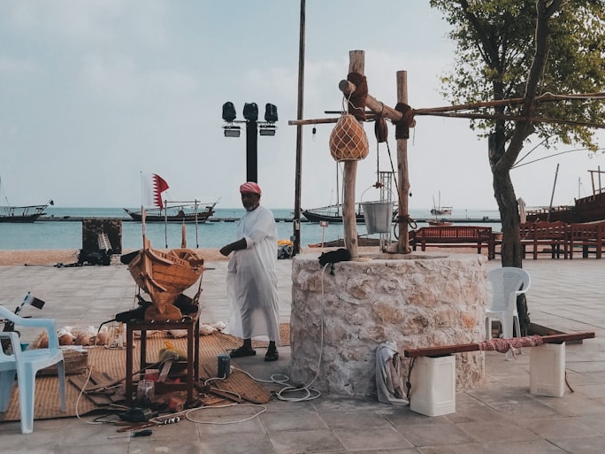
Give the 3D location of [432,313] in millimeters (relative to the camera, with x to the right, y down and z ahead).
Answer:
(951, 633, 4607)

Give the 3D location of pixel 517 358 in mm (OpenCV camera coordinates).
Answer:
(1995, 1222, 5868)

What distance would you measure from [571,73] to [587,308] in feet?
17.9

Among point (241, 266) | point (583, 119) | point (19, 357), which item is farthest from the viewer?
point (583, 119)

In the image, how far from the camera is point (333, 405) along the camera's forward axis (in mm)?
4388

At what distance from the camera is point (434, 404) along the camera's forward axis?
4140mm

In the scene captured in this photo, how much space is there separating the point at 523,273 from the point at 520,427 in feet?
9.04

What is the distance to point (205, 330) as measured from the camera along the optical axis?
6.97m

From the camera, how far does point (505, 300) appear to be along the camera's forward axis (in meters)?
6.46

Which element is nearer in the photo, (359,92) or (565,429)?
(565,429)

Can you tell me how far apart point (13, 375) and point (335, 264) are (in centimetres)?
234

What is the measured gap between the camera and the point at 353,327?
4.55 metres

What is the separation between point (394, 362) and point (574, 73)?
9772 millimetres

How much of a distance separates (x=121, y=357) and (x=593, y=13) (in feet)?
35.8

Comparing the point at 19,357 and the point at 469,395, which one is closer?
the point at 19,357

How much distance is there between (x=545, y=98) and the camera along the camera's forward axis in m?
6.31

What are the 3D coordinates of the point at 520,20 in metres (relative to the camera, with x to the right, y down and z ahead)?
(4.03, -3.81, 11.71)

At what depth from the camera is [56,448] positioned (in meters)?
3.53

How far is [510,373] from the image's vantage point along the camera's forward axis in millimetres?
5347

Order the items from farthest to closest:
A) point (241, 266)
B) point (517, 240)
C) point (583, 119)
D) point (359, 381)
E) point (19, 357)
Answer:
1. point (583, 119)
2. point (517, 240)
3. point (241, 266)
4. point (359, 381)
5. point (19, 357)

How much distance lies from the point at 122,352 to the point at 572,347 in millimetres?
4404

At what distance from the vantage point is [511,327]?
20.2 feet

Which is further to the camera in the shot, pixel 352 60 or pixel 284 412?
pixel 352 60
